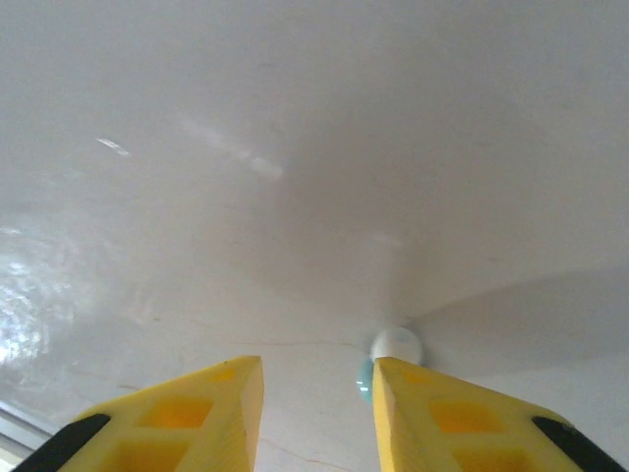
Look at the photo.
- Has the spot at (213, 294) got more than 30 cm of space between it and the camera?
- Nope
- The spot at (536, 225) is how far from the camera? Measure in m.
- About 0.081 m
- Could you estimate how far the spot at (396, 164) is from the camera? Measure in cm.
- About 8.2 cm
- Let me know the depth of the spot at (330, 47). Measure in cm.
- About 7.4 cm
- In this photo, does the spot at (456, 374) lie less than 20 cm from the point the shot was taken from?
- Yep
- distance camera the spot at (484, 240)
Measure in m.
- About 0.086 m
